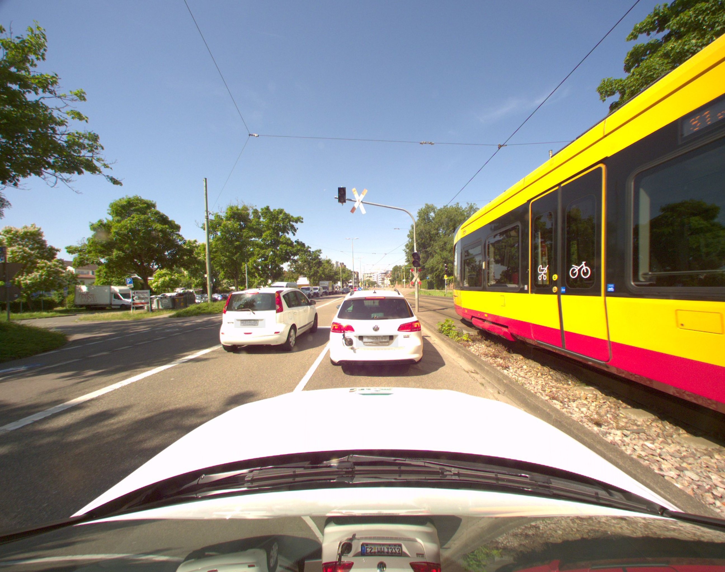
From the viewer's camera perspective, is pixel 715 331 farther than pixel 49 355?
No

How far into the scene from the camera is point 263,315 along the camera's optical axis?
607 cm

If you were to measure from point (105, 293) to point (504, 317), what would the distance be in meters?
45.6

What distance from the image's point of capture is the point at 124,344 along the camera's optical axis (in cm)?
876

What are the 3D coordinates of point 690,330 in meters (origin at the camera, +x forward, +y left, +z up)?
(2.31, -2.75, -0.39)

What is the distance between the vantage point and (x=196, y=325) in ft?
41.8

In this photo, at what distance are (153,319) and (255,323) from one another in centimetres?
1783

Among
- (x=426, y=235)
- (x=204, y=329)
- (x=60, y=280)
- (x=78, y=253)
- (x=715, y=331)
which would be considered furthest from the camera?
(x=426, y=235)

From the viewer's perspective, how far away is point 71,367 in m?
5.92

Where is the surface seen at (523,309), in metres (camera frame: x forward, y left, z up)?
(4.89, -2.81, -0.44)

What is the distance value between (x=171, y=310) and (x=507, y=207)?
86.3ft

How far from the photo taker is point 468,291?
25.2ft

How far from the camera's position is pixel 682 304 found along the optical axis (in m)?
2.37

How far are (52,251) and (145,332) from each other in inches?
1253

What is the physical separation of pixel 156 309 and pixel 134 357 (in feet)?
73.9

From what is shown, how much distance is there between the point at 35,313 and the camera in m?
29.9

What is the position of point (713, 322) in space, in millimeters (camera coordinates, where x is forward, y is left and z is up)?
(2151, -2748, -296)

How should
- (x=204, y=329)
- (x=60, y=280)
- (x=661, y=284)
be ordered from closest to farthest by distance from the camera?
(x=661, y=284)
(x=204, y=329)
(x=60, y=280)

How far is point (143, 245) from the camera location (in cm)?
2061

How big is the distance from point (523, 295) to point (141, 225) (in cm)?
2674

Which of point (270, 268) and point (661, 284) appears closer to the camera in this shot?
point (661, 284)

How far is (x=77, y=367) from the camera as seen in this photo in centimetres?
582

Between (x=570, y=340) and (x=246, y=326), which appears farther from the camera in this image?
(x=246, y=326)
